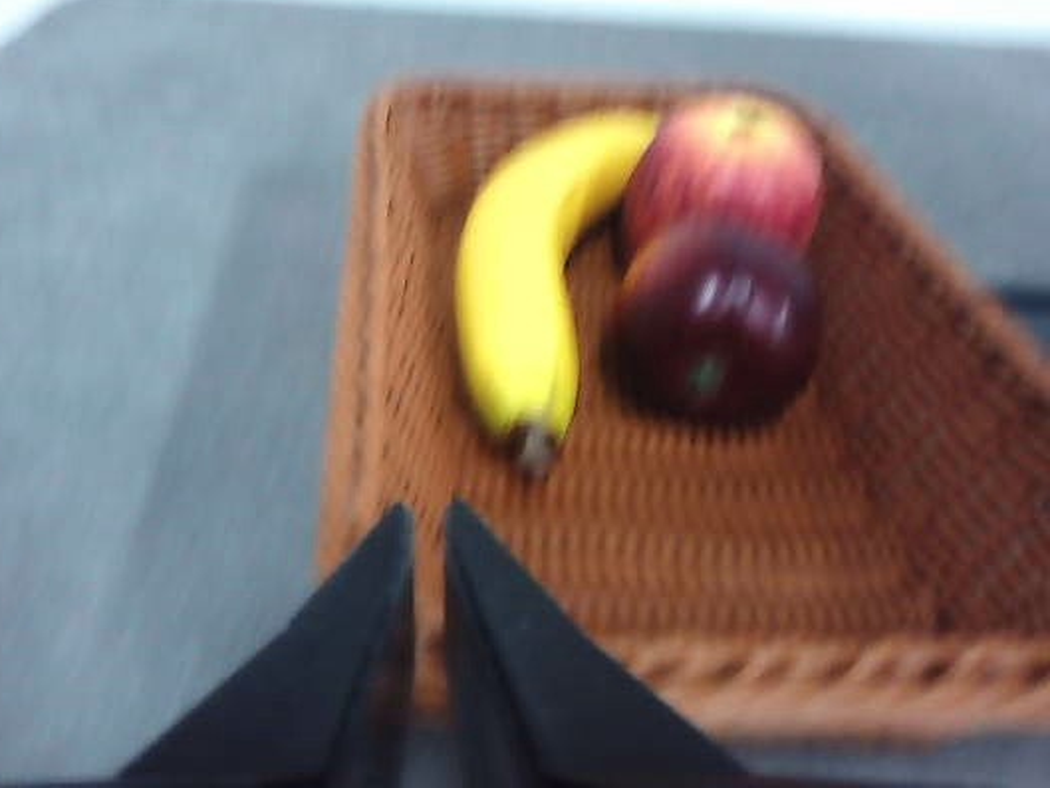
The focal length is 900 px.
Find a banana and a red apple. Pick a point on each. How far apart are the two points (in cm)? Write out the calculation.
Banana: pixel (521, 282), depth ≈ 30.2 cm
Red apple: pixel (729, 165), depth ≈ 32.3 cm
Offset in the image plane ≈ 8.8 cm
Depth offset = 32.3 − 30.2 = 2.1 cm
Distance = √(offset in the image plane² + depth offset²) = √(8.8² + 2.1²) = 9.0 cm
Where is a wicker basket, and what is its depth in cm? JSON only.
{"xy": [378, 312], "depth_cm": 25.6}
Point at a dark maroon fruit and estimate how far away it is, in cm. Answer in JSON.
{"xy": [713, 324], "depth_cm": 27.7}
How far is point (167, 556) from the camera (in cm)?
25.9
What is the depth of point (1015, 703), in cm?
17.1
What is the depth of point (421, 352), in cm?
29.2
